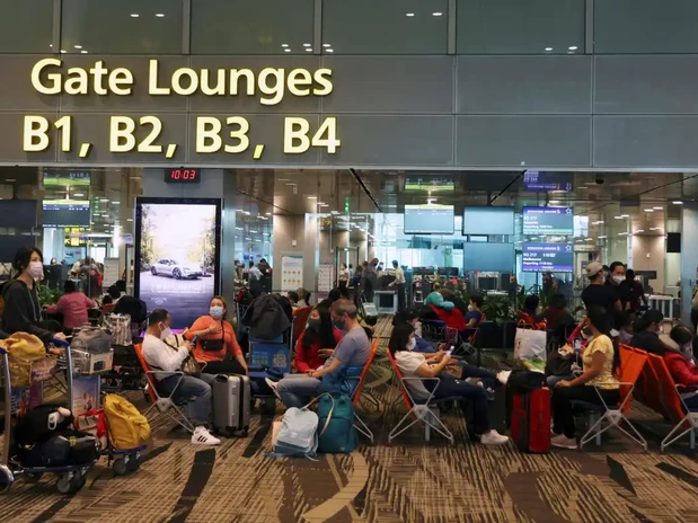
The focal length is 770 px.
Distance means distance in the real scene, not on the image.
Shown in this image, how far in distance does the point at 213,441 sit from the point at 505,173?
274 inches

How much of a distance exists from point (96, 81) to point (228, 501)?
8261 millimetres

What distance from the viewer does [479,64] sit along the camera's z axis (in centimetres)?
1161

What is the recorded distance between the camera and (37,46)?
1184cm

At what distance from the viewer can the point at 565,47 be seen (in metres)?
11.6

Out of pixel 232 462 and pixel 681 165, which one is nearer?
pixel 232 462

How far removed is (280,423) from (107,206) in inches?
467

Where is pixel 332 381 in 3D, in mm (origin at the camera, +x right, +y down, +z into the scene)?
(-158, 1116, 7131)

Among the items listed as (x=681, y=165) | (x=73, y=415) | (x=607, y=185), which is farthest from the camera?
(x=607, y=185)

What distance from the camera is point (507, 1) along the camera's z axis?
38.9 ft

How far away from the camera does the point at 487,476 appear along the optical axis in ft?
20.6

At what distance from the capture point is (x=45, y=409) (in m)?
5.54

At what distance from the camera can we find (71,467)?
539cm

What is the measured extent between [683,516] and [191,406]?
4.38 meters

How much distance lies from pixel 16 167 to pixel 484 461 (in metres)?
9.05

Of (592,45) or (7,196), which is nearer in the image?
(592,45)

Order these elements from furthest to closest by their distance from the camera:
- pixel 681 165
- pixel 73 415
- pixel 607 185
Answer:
pixel 607 185, pixel 681 165, pixel 73 415

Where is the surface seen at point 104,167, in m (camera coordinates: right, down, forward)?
(-3.86, -1.49, 12.02)

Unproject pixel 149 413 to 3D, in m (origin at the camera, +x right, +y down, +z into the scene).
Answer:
(-2.23, 1.70, 8.52)

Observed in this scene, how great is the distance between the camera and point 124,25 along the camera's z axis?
1190 cm

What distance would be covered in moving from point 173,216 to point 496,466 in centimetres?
684

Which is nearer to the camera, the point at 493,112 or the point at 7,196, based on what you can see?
the point at 493,112

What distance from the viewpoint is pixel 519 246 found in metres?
15.1
